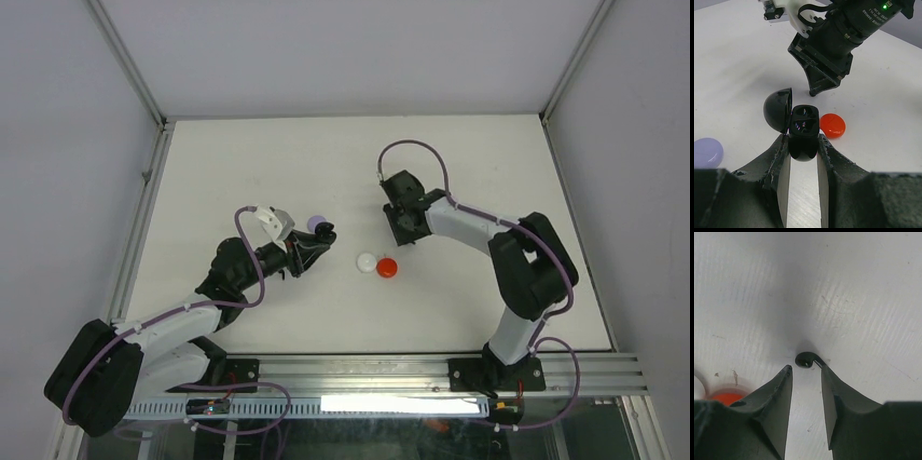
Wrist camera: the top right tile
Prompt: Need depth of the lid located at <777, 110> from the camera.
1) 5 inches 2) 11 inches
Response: 1) 5 inches

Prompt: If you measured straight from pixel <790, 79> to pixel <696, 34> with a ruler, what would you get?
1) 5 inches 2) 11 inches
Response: 2) 11 inches

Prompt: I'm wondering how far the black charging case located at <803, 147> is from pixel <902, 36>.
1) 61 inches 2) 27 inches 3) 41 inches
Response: 2) 27 inches

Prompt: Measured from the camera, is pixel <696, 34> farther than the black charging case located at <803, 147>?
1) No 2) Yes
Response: 2) Yes

